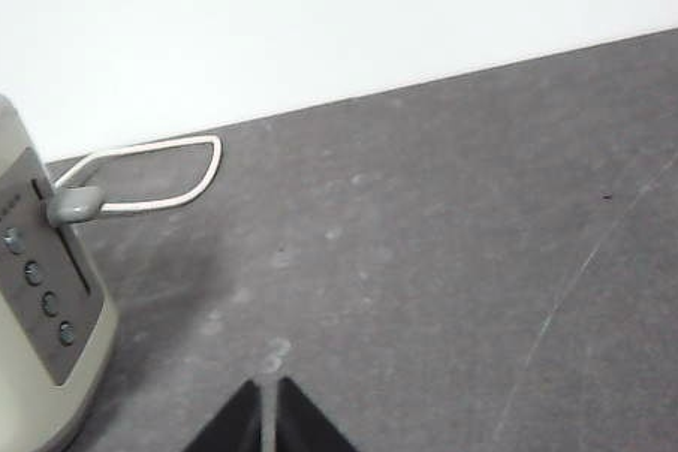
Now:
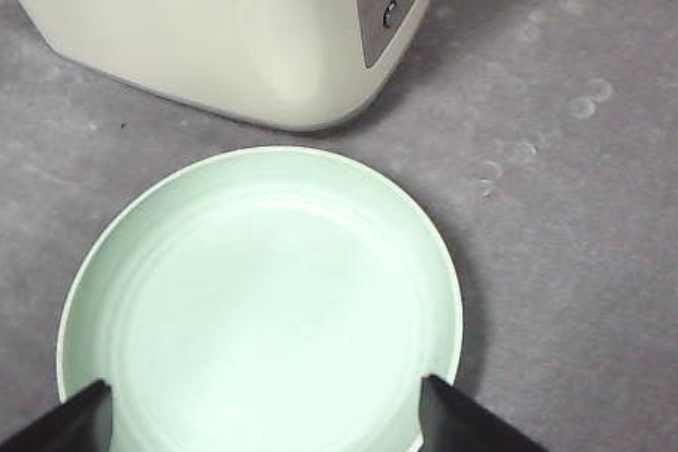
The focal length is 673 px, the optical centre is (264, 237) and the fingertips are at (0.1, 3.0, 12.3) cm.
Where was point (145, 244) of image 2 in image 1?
out of view
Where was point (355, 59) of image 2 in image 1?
[39, 380]
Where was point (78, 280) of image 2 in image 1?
out of view
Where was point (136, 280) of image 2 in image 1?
out of view
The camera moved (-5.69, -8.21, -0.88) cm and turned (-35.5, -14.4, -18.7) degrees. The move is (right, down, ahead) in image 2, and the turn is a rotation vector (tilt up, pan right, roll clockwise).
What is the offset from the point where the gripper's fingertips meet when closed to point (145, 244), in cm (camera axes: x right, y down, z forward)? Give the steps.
In image 1: out of view, so can't triangulate
Depth: about 37.3 cm
Right of the camera = (x - centre x) * depth / focal length = (145 - 264) * 37.3 / 673 = -6.6 cm
Down from the camera = (y - centre y) * depth / focal length = (244 - 237) * 37.3 / 673 = 0.4 cm
Offset = (right, down, depth) - fingertips = (-6.6, 0.4, 37.3) - (0.1, 3.0, 12.3) = (-6.7, -2.6, 25.0) cm
Between the fingers? no
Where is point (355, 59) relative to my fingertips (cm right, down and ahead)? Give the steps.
In image 1: (39, 380)
Lens distortion: small
Corrected for the turn = (39, 380) rotated by (35.5, 14.4, 18.7) degrees = (243, -104)
Parallax in y = -104 - 59 = -163 px
Pixels from centre = -104 - 237 = -341 px
Depth = (focal length * move down - pixels from centre * move ahead) / parallax = (673 * (-8.21) - (-341) * (-0.88)) / (-163) = (-5525.33 - 300.08) / (-163) = -5825.41 / (-163) = 35.7 cm
Right of the camera = (x - centre x) * depth / focal length = (355 - 264) * 35.7 / 673 = 4.8 cm
Down from the camera = (y - centre y) * depth / focal length = (59 - 237) * 35.7 / 673 = -9.4 cm
Offset = (right, down, depth) - fingertips = (4.8, -9.4, 35.7) - (0.1, 3.0, 12.3) = (4.7, -12.4, 23.4) cm
Between the fingers? no
